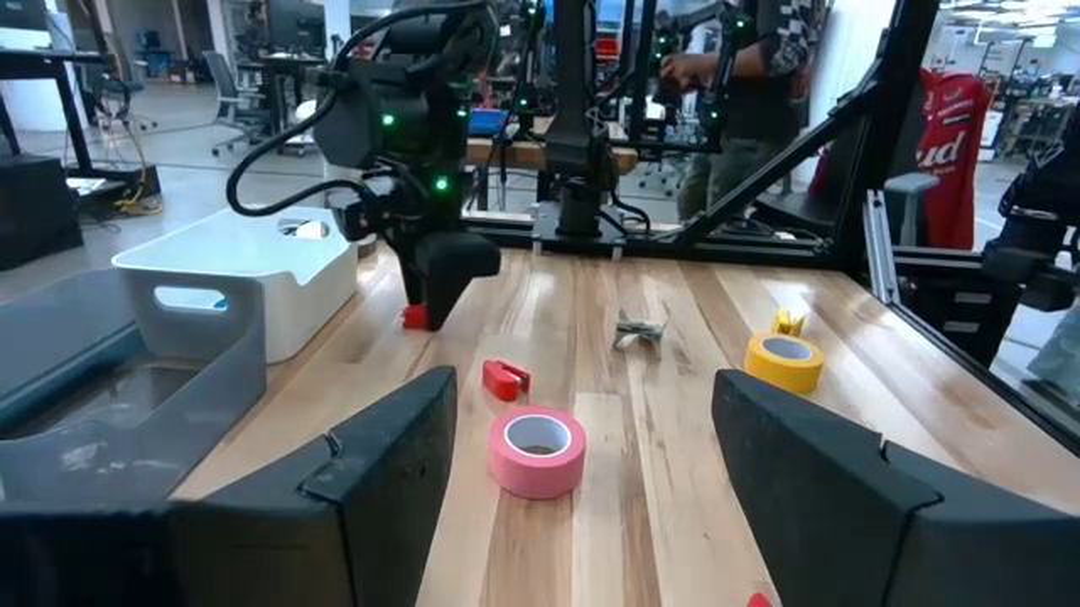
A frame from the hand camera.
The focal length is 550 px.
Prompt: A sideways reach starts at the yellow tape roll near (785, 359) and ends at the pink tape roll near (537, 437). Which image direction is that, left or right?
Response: left

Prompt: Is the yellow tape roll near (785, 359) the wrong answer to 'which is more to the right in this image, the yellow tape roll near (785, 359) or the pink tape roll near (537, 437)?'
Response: no

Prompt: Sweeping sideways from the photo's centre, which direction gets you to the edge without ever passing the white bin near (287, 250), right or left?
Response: right

